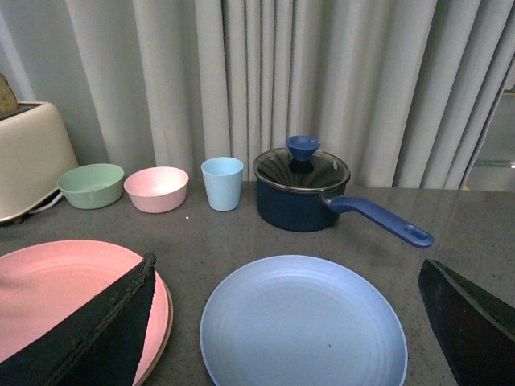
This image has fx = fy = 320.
Relative to the cup seen at (x=223, y=183), the pink plate seen at (x=56, y=293) is on the left in the image.
From the blue pot seen at (x=299, y=201), the spot where the cup seen at (x=223, y=183) is lies, in the camera's frame, 12.8 cm left, 3.1 cm up and 5.9 cm forward.
In this photo, the way the blue plate seen at (x=301, y=330) must go, left or right, to reach the cup seen at (x=223, y=183) is left.
Since the toaster seen at (x=24, y=161) won't move, the cup seen at (x=223, y=183) must go to the left in the image to meet it.
In image terms, the vertical direction the cup seen at (x=223, y=183) must move to reach the blue plate seen at (x=301, y=330) is down.
the depth move for the cup seen at (x=223, y=183) to reach the blue plate seen at (x=301, y=330), relative to the camera, is closer
In this shot, the vertical image direction of the cup seen at (x=223, y=183) with respect to the pink plate seen at (x=56, y=293) is up.
